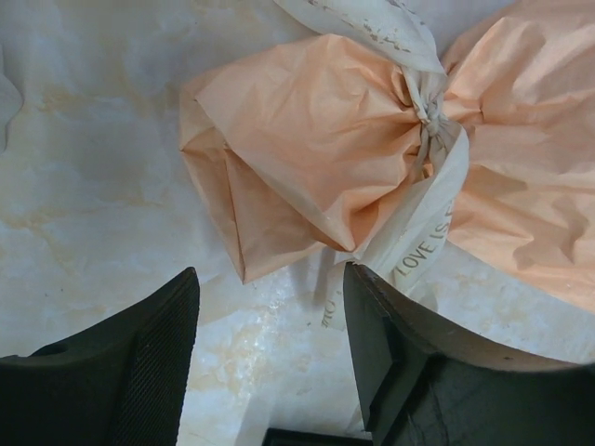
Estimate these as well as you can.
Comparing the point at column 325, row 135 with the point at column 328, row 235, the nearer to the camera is the point at column 328, row 235.
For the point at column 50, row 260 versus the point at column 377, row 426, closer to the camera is the point at column 377, row 426.
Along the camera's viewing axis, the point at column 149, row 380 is 3.4 inches out.
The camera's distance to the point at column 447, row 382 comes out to 2.5 inches.
